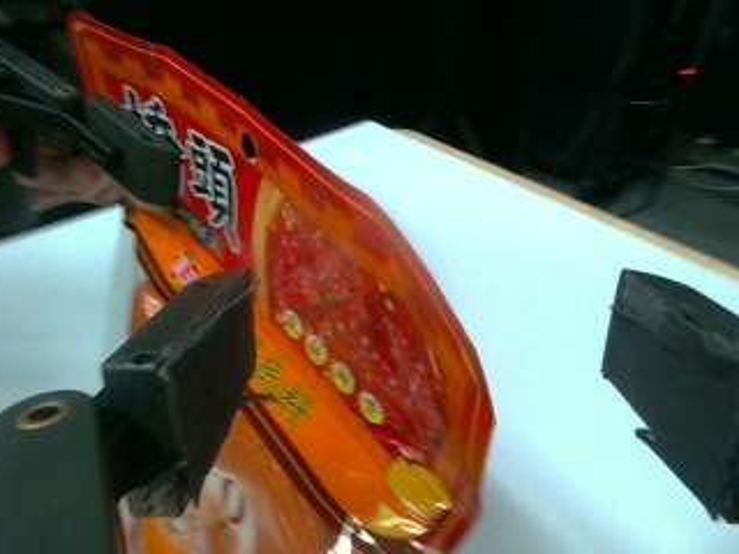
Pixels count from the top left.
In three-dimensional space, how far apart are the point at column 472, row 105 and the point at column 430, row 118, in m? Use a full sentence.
The Euclidean distance from the point at column 472, row 105 to the point at column 430, row 118 measures 0.139 m.

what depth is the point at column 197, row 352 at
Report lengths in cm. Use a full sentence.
The z-distance from the camera to the point at column 197, row 352 is 7.3 cm.

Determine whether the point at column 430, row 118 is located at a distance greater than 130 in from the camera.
no

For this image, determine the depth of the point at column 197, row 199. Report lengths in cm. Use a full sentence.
Looking through the camera, the point at column 197, row 199 is about 16.8 cm away.

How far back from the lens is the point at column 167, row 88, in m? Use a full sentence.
The camera is separated from the point at column 167, row 88 by 0.153 m.

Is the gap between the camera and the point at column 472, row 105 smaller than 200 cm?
yes

